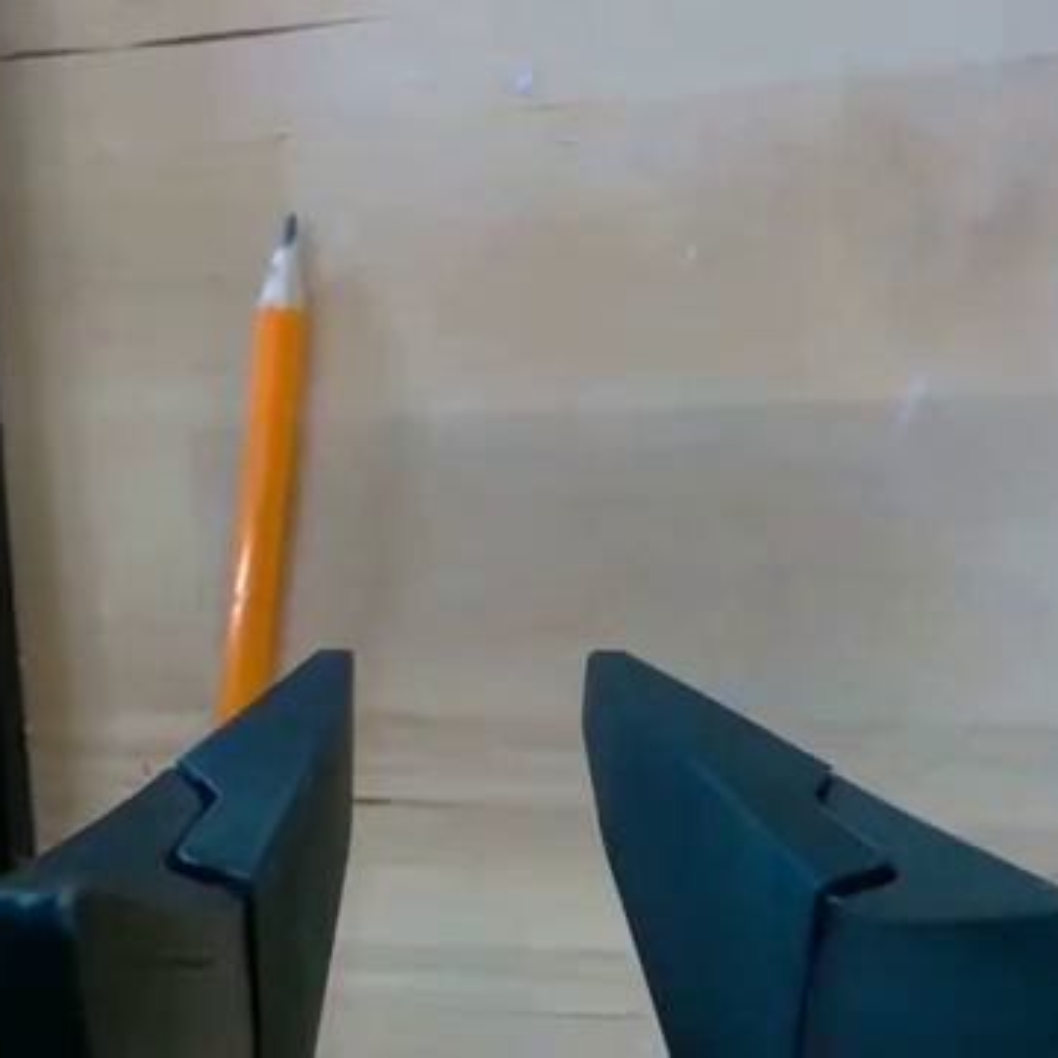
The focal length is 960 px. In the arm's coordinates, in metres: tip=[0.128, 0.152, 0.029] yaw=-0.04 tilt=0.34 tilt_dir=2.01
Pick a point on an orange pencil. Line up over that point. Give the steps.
Orange pencil: at (260, 468)
Spot straight below the gripper: (505, 643)
Offset right in the image ~ -0.038 m
Offset up in the image ~ 0.027 m
Image right, in the arm's axes = (cos(yaw), sin(yaw)) = (cos(-0.04), sin(-0.04)) = (0.999, -0.040)
Image up, in the arm's axes = (-sin(yaw), cos(yaw)) = (0.040, 0.999)
Move = offset right * image right + offset up * image up = -0.038 * (0.999, -0.040) + 0.027 * (0.040, 0.999) = (-0.037, 0.028) m
Goal = tip + move = (0.128, 0.152) + (-0.037, 0.028) = (0.091, 0.180) m
Distance to move = sqrt((-0.037)**2 + 0.028**2) = 0.046 m
Lined up to begin with (within 0.02 m)? 0.046 >= 0.02, so no
